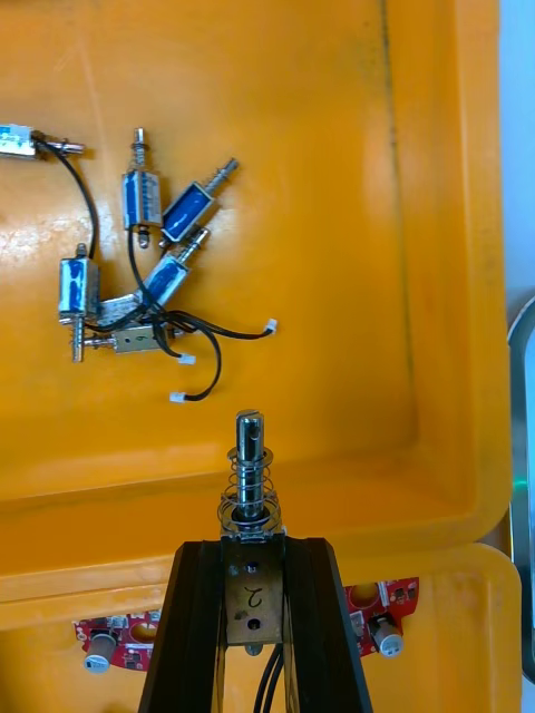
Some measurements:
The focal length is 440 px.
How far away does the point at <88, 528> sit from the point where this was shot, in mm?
The camera is 233 mm from the point at <88, 528>.
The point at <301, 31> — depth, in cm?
It's roughly 21.9 cm from the lens.
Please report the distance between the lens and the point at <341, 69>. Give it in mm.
About 222 mm.
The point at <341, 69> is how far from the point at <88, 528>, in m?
I'd say 0.274 m.
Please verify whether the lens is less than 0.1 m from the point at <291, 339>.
no
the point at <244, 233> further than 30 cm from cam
no
